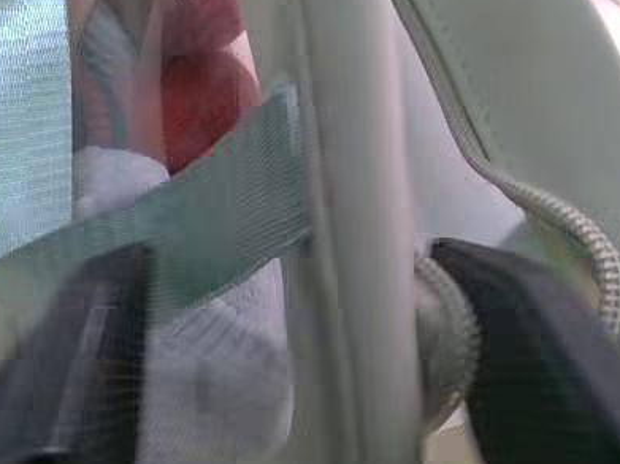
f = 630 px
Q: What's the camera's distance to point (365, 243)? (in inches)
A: Around 3.2 in.
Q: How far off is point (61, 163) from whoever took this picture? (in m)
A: Approximately 0.147 m.
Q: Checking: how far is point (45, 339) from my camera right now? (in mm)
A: 65 mm.
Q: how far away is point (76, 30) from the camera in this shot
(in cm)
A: The camera is 16.6 cm from point (76, 30).
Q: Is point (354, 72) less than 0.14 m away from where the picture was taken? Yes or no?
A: yes
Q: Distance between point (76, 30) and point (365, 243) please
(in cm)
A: Approximately 12.5 cm.
